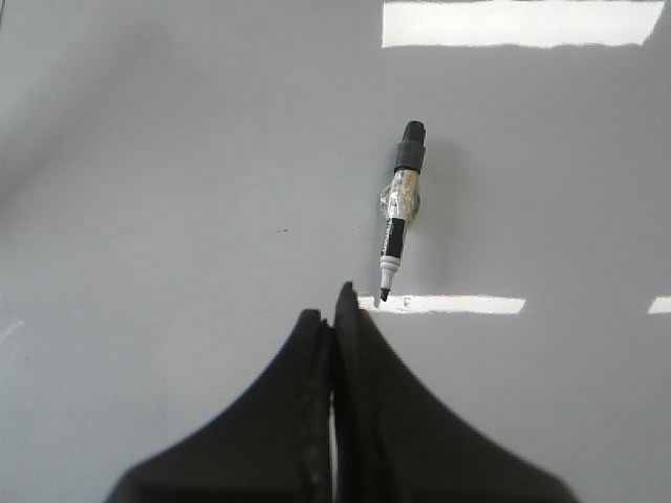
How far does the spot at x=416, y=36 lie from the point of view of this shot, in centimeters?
approx. 43.1 cm
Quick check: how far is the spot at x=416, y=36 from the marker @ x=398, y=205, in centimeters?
approx. 15.9 cm
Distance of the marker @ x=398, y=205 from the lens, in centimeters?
approx. 36.8 cm
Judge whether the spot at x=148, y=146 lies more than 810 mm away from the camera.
nope
